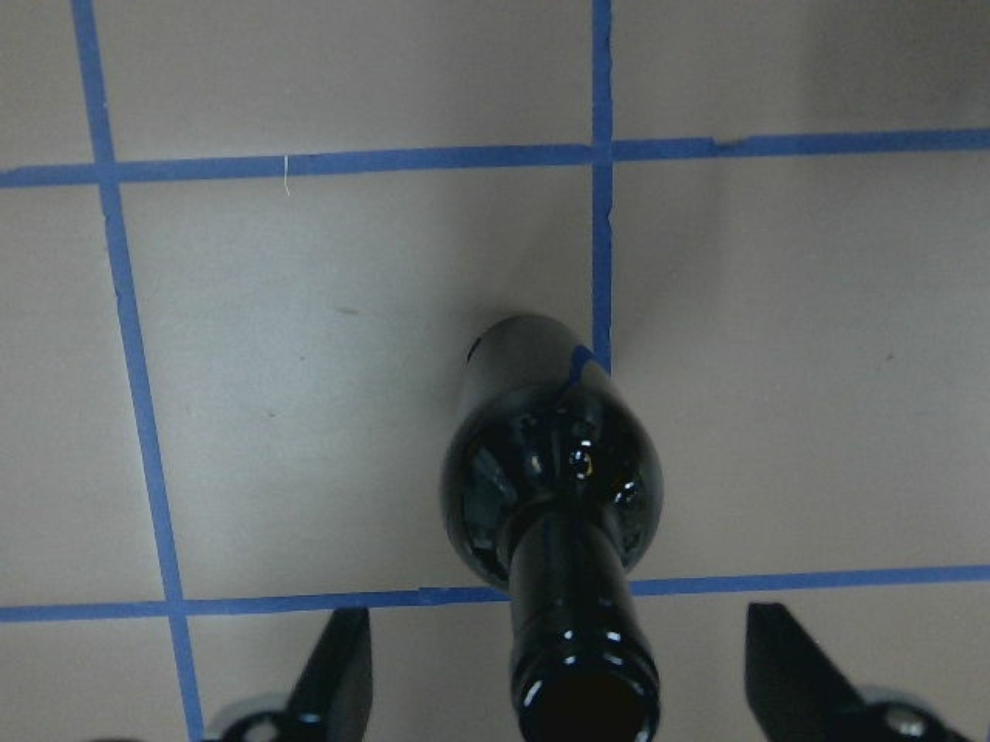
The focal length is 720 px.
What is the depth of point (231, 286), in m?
0.36
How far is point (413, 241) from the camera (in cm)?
35.5
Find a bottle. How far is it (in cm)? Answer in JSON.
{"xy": [551, 486], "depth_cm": 20.1}
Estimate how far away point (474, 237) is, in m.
0.35
